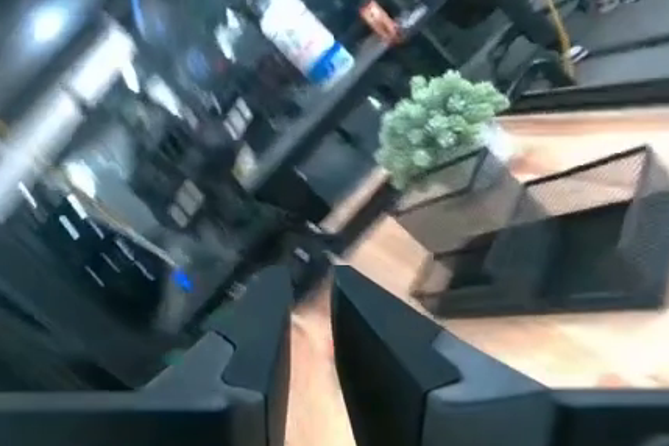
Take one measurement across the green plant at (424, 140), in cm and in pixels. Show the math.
Real size ≈ 13.7 cm
Opposite edges: (393, 182), (467, 82)
Size in the image = √((467 − 393)² + (182 − 82)²) = 124 px
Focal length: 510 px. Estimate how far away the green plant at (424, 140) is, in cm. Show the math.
Depth = focal length × real size ÷ size in the image = 510 × 13.7 ÷ 124 = 56.3 cm
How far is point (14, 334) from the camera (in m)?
0.722
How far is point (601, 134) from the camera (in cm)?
49.4
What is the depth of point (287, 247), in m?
0.781
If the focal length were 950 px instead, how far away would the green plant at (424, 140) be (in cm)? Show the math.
Depth = focal length × real size ÷ size in the image = 950 × 13.7 ÷ 124 = 105.0 cm
